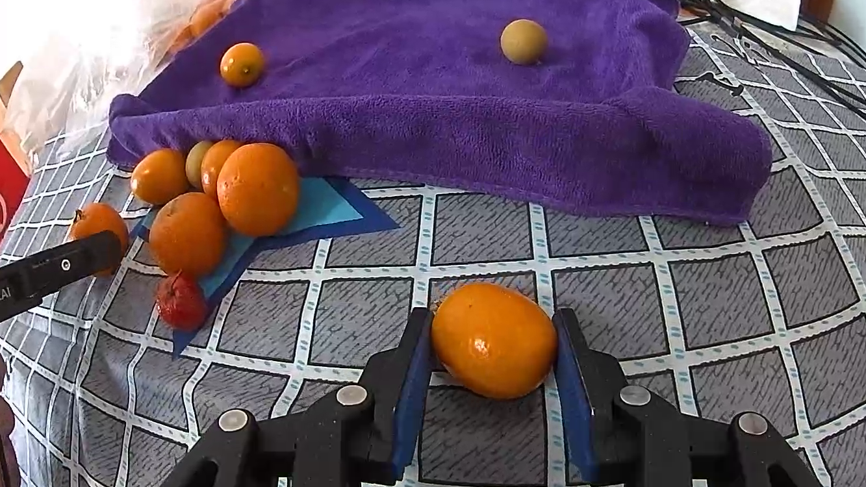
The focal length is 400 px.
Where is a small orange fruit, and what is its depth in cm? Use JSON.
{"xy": [494, 339], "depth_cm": 10.1}
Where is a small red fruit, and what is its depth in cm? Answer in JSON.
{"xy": [180, 296], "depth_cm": 11.8}
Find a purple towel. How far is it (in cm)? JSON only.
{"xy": [389, 76], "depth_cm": 21.8}
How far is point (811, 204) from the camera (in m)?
0.134
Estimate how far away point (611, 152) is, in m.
0.137
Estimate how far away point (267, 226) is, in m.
0.143
